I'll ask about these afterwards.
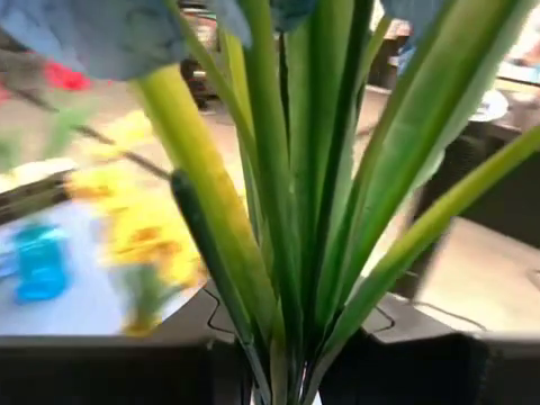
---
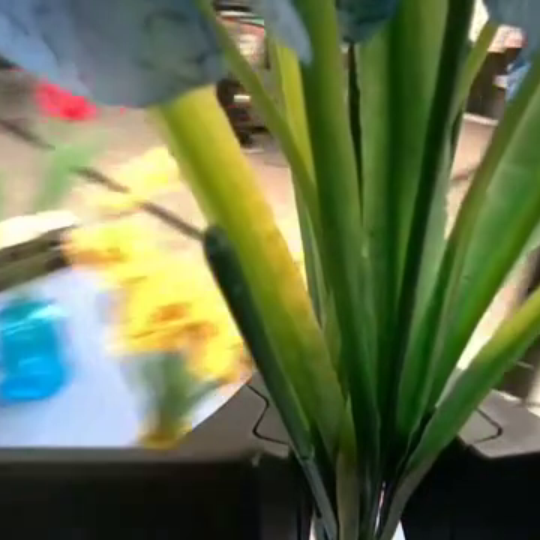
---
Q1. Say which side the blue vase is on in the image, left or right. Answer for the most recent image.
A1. left

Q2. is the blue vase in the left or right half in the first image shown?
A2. left

